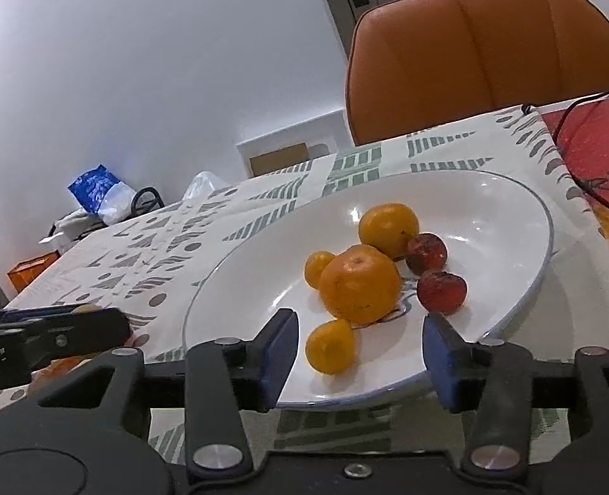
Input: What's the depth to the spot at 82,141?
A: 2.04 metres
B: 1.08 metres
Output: A
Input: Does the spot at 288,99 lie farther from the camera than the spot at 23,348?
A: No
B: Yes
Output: B
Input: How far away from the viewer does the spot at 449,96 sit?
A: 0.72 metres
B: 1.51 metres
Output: A
